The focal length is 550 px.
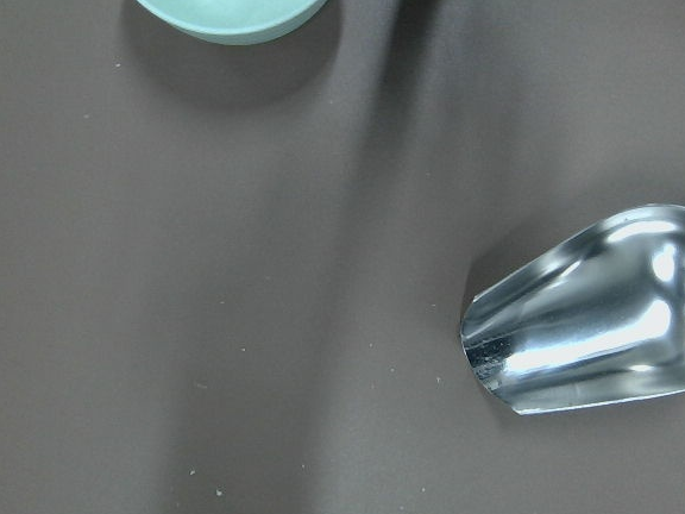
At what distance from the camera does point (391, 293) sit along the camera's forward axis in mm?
325

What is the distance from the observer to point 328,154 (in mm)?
329

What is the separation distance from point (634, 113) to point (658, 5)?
0.069 metres

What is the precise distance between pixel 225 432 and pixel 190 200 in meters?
0.139

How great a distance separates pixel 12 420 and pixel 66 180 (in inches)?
5.77

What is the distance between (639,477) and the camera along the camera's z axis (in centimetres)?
31.8

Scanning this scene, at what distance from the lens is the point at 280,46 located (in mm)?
332

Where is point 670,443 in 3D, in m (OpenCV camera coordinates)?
(0.188, 0.107, 0.318)

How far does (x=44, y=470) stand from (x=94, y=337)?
8.3 cm

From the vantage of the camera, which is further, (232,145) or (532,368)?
(232,145)

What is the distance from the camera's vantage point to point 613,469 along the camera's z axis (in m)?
0.318

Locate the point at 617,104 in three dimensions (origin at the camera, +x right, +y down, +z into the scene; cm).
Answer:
(16.4, -9.1, 32.6)

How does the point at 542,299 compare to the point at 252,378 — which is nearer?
the point at 542,299

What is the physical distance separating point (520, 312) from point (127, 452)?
241 millimetres

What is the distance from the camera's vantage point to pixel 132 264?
32.9 cm

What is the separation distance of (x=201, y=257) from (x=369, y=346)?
11.3cm

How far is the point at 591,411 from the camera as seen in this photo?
1.049ft

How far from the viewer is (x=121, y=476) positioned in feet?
1.066

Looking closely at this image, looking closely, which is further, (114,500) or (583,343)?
(114,500)

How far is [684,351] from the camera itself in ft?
0.965

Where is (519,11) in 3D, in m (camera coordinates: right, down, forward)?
(0.107, -0.149, 0.330)
